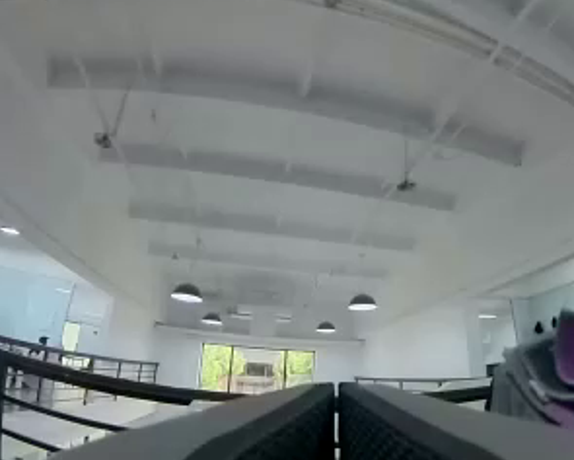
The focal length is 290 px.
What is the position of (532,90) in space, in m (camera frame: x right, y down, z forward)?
(2.497, -1.485, 2.250)

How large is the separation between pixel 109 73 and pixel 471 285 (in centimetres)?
558.2

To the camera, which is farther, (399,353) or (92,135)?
(399,353)

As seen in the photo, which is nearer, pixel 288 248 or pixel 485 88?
pixel 485 88

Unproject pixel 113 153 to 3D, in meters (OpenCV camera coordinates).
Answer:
(-2.536, -1.105, 3.992)

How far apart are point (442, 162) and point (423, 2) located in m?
2.310

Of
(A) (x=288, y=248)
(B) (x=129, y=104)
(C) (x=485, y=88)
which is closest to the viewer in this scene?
(C) (x=485, y=88)

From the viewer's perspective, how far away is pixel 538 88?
2.076 metres

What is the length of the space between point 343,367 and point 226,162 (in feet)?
17.230

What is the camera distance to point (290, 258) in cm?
635.0

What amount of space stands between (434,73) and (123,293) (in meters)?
6.968

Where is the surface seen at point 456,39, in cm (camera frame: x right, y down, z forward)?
(132.7, -156.8, 189.4)

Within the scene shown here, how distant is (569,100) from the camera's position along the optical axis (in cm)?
200.1

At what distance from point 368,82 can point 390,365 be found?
559.7cm

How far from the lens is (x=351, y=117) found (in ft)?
9.725

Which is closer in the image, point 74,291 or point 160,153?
point 160,153

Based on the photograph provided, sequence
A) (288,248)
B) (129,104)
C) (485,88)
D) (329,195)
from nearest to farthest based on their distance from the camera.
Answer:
1. (485,88)
2. (129,104)
3. (329,195)
4. (288,248)

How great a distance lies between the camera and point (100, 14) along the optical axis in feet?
7.115

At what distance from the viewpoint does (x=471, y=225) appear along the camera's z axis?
421.0 centimetres

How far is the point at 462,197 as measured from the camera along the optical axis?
4182mm

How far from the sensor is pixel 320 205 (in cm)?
481.5

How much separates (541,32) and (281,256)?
5636mm

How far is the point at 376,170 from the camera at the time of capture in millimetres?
3937
